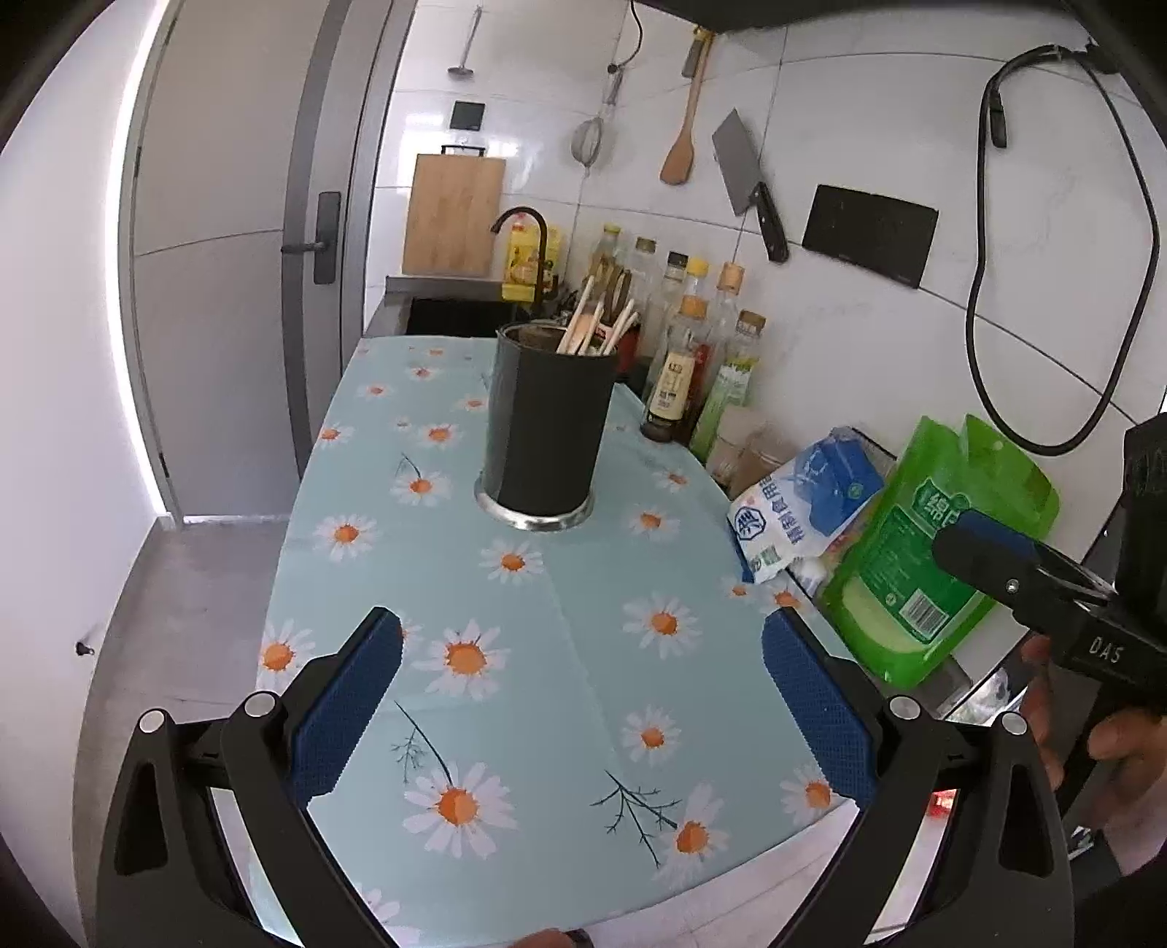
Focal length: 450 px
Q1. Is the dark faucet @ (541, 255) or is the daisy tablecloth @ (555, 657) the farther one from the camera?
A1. The dark faucet, by depth.

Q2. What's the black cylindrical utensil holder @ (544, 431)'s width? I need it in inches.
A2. It measures about 3.9 inches.

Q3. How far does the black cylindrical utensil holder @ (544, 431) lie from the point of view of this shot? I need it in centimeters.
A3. 36.6 centimeters or so.

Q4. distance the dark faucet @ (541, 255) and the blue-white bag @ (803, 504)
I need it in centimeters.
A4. That's roughly 97.6 centimeters.

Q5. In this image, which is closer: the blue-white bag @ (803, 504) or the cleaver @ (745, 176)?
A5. The nearer one is the blue-white bag.

